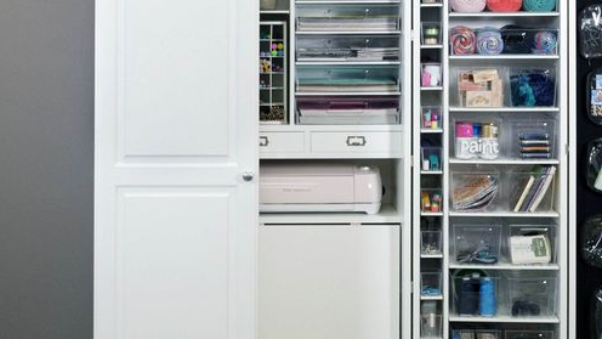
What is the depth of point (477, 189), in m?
2.768
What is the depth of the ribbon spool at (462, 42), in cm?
275.2
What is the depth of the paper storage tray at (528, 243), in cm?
275.2
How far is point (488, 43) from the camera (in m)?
2.746
